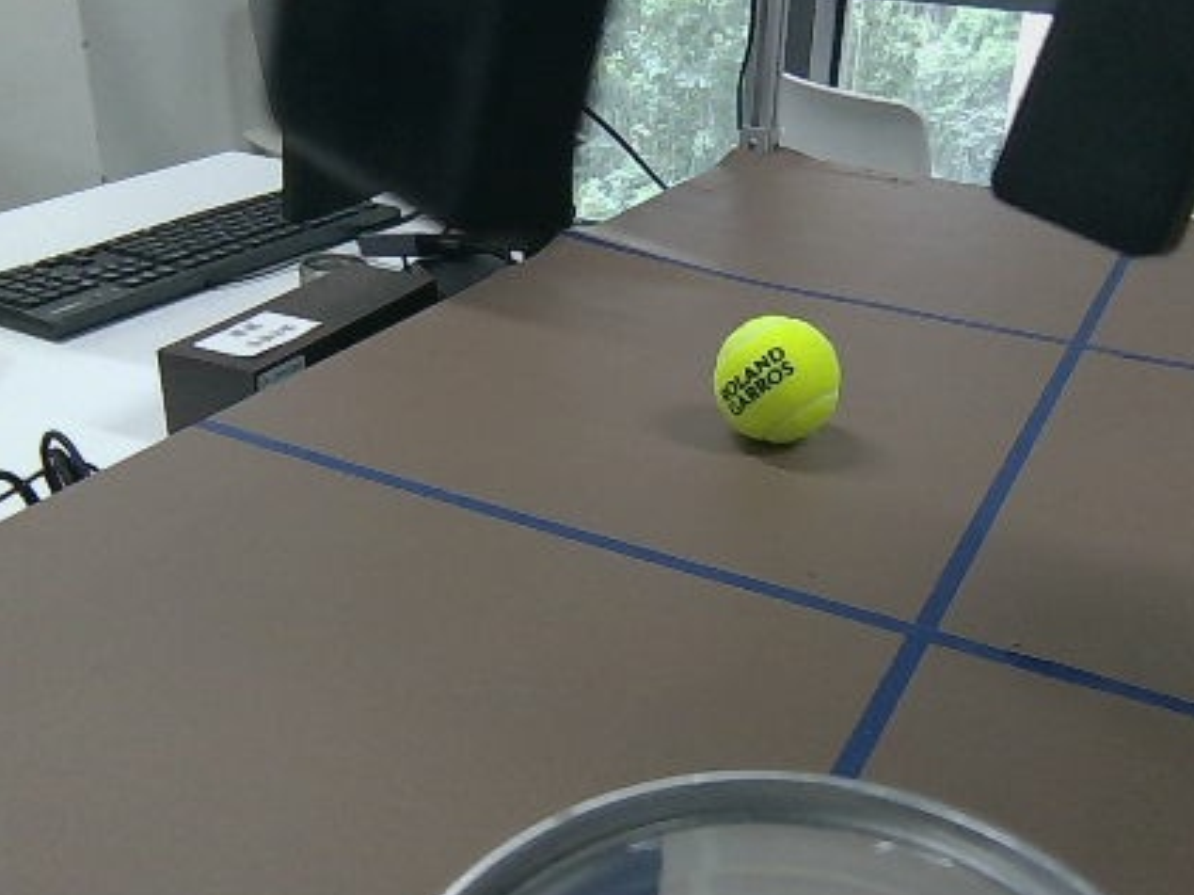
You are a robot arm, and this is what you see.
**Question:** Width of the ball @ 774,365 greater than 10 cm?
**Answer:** No

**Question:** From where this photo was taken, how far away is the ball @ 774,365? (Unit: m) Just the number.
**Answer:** 0.685

